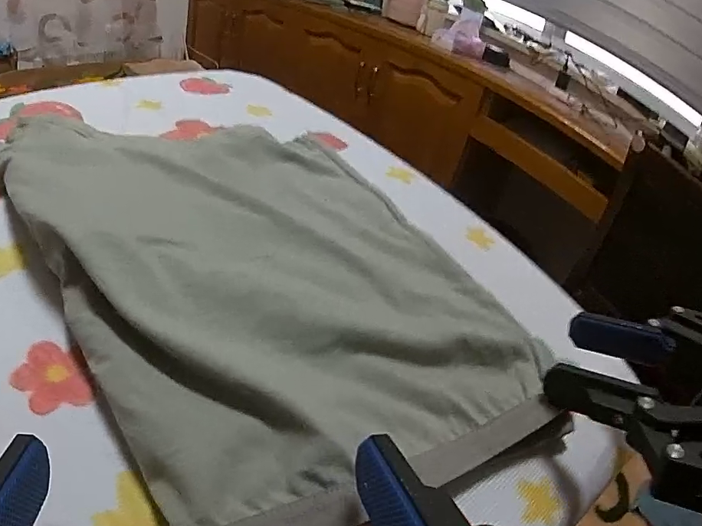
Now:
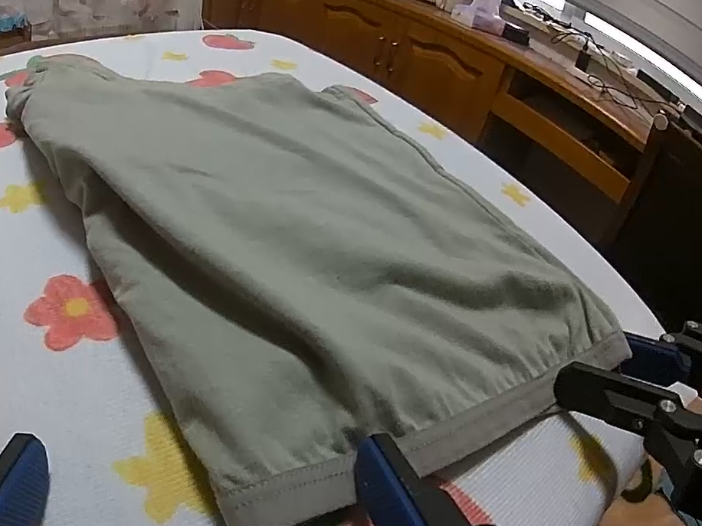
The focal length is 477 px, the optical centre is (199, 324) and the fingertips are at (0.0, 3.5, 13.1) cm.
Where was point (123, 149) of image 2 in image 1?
[97, 220]
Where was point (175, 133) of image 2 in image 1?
[146, 198]
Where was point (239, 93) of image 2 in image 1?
[211, 148]
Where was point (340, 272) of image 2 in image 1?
[294, 338]
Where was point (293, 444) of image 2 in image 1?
[246, 495]
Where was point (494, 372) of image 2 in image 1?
[439, 425]
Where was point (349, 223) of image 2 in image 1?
[306, 289]
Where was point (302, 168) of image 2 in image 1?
[265, 231]
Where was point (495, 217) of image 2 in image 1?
[453, 271]
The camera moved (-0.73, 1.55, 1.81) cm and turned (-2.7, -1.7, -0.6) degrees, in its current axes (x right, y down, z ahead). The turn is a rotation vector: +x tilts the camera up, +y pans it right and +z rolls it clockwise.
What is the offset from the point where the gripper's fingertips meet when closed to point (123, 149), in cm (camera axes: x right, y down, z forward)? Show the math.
In image 1: (97, 220)
Lens distortion: too large to triangulate
Estimated depth ≈ 18.3 cm
Right of the camera ≈ -3.1 cm
Down from the camera ≈ -7.1 cm
From the fingertips = (right, down, depth) − fingertips = (-3.1, -7.1, 18.3) − (0.0, 3.5, 13.1) = (-3.1, -10.6, 5.2) cm
Is that point where the fingertips would close? no
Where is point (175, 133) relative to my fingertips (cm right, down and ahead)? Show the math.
In image 1: (146, 198)
Lens distortion: too large to triangulate
Estimated depth ≈ 20.8 cm
Right of the camera ≈ -1.1 cm
Down from the camera ≈ -8.9 cm
From the fingertips = (right, down, depth) − fingertips = (-1.1, -8.9, 20.8) − (0.0, 3.5, 13.1) = (-1.1, -12.4, 7.7) cm
Is that point where the fingertips would close? no
